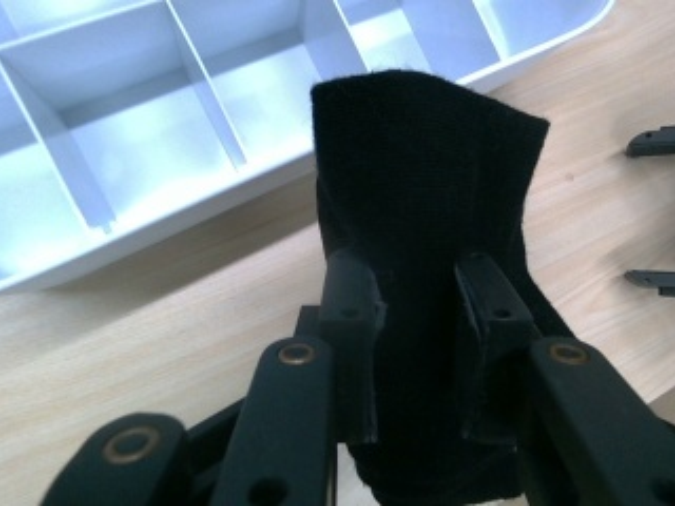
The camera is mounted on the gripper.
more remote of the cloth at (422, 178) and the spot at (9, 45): spot at (9, 45)
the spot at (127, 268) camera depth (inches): 9
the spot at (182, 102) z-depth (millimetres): 227
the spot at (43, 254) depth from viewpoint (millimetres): 211
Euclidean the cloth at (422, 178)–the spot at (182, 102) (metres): 0.18
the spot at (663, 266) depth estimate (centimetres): 29
